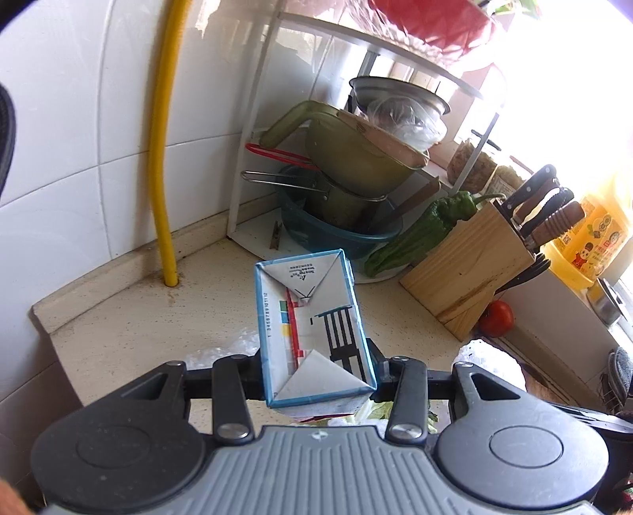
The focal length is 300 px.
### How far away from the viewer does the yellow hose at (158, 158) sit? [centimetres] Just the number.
25.6

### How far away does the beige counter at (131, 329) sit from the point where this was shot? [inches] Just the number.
11.3

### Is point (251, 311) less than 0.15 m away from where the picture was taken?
no

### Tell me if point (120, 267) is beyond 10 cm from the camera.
yes

